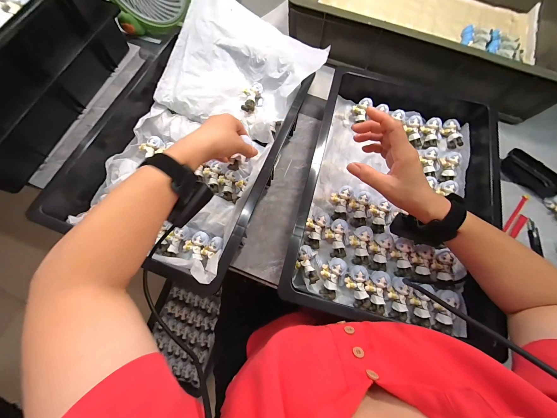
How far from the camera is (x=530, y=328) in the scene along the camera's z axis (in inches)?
10.31

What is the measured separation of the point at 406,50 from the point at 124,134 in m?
0.612

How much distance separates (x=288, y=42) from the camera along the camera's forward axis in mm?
515

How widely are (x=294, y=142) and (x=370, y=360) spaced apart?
1.355 ft

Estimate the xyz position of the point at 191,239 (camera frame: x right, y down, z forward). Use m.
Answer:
(-0.152, 0.053, 0.412)

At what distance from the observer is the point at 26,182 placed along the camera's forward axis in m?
0.458

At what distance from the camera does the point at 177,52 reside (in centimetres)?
47.2

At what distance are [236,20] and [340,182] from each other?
39.3 cm

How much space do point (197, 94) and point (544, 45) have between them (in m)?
0.729

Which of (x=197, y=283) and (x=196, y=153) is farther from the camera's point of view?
(x=197, y=283)

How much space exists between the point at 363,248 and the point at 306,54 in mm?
408

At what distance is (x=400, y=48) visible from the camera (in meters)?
0.509

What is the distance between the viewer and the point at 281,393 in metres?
0.195

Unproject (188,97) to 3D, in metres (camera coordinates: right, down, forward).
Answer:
(-0.174, -0.216, 0.456)

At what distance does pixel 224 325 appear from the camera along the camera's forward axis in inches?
18.70

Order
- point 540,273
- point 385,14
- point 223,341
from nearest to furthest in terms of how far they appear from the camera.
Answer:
point 540,273, point 223,341, point 385,14

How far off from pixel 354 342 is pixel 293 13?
2.054ft

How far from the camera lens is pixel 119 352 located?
0.191m

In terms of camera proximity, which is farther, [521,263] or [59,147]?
[59,147]

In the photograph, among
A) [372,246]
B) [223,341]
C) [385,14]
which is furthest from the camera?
[385,14]

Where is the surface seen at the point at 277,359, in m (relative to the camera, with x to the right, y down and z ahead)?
(-0.001, 0.145, 0.228)

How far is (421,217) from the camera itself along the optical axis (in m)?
0.317

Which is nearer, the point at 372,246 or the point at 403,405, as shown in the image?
the point at 403,405
